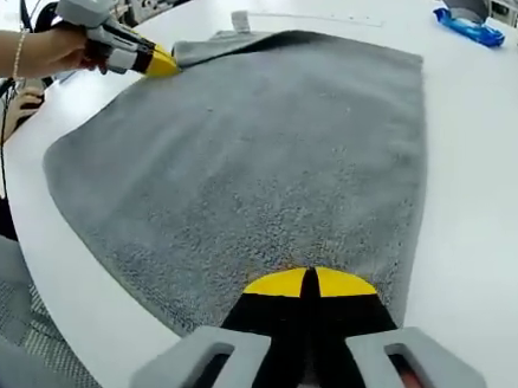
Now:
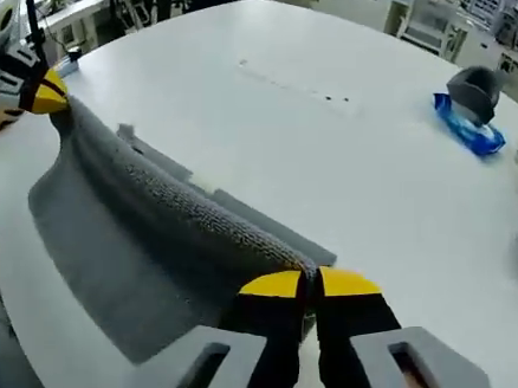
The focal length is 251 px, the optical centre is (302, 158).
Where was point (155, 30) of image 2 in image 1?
[160, 17]
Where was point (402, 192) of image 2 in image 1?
[443, 60]
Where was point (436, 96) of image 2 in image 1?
[437, 12]
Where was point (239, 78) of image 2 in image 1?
[267, 19]
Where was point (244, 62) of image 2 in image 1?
[264, 11]
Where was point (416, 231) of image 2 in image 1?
[468, 80]
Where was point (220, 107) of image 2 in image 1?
[262, 32]
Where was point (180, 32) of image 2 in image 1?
[188, 12]
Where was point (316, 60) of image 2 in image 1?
[326, 3]
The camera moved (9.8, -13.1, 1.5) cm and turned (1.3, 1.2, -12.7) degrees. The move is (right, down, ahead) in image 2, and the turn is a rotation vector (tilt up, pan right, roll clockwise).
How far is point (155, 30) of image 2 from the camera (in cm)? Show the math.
Same point in image 1: (160, 17)
Lens distortion: too large to triangulate
Depth by eye ≈ 60.6 cm
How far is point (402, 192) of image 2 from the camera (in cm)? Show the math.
Same point in image 1: (443, 60)
Lens distortion: too large to triangulate
Depth by eye ≈ 29.6 cm
